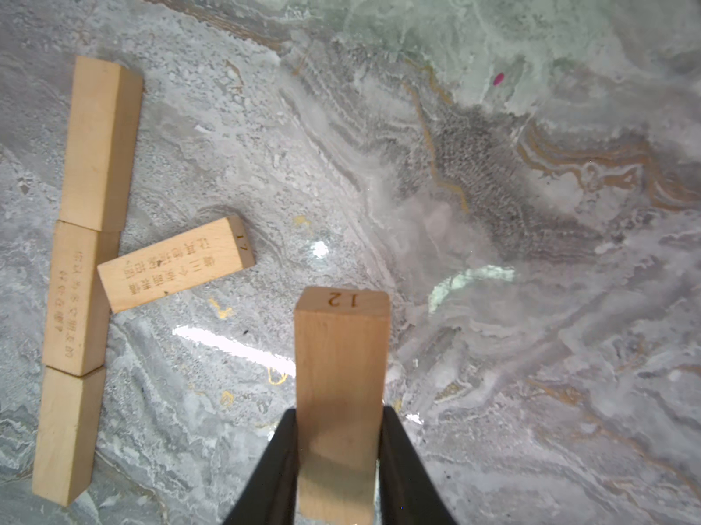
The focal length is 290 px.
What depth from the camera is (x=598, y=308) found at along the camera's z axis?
140 millimetres

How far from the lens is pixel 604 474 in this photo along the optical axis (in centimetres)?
14.9

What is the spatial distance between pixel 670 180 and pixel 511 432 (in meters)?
0.12

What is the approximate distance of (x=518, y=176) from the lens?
136 millimetres

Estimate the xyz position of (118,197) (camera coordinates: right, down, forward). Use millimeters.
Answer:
(-120, -31, 145)

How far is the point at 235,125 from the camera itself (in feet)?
0.47

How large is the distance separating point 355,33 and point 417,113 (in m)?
0.04

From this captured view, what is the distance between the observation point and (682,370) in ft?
0.46

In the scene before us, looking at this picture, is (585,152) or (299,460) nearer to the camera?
(299,460)

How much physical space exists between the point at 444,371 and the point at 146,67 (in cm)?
20.7

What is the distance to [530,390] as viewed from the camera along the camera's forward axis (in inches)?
5.78

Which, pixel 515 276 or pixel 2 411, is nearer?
pixel 515 276

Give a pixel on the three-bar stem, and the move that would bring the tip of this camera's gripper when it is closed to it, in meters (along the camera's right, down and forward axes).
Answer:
(83,282), offset (-0.132, -0.040, 0.048)

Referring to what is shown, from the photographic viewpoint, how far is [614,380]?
14.3 cm

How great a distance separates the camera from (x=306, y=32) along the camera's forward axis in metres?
0.14

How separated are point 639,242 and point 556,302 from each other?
0.04m

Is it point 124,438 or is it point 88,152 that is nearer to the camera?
point 88,152

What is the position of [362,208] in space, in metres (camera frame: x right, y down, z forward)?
(0.005, -0.024, 0.143)
